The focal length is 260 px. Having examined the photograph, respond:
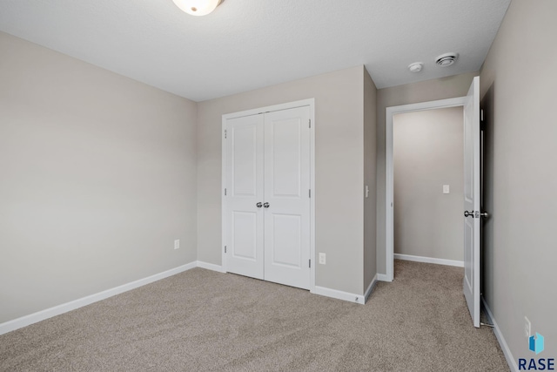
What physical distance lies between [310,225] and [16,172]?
8.79 feet

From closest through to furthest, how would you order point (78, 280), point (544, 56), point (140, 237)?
1. point (544, 56)
2. point (78, 280)
3. point (140, 237)

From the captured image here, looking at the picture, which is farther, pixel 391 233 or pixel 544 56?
pixel 391 233

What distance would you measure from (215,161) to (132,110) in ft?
3.80

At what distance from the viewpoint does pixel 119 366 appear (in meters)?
1.73

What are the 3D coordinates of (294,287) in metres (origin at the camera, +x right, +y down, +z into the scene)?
(0.19, 1.16, 3.05)

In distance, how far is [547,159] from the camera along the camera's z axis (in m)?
1.26

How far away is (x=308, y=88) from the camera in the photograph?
117 inches

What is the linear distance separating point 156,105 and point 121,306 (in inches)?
90.1

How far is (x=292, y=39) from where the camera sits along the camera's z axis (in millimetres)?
2213

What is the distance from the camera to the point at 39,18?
1.95 m

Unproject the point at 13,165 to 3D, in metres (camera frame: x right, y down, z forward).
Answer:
(-2.15, -0.17, 2.15)

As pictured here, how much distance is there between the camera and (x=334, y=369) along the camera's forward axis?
1.69 m

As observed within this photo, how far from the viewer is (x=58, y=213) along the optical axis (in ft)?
7.95

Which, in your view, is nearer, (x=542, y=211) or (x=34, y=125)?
(x=542, y=211)

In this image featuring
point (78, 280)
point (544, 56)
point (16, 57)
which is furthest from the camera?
point (78, 280)

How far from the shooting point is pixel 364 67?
8.83 feet

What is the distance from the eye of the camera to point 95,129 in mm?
2689

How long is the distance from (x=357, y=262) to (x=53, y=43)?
342 centimetres

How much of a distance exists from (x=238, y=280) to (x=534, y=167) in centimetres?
295

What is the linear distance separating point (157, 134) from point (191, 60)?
3.74 feet

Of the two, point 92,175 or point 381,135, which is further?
point 381,135

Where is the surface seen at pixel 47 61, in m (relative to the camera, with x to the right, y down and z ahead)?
(-2.05, -1.10, 2.35)
